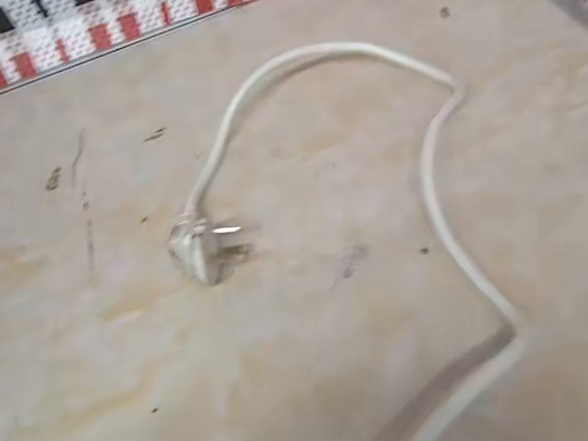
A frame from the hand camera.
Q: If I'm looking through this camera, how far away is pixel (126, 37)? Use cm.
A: 53.9
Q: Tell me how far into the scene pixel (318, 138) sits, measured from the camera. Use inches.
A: 13.2
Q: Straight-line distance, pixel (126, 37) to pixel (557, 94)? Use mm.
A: 412
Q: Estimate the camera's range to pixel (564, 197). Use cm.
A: 25.8
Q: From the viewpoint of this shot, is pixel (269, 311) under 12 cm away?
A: no
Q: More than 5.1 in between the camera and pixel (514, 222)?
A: yes
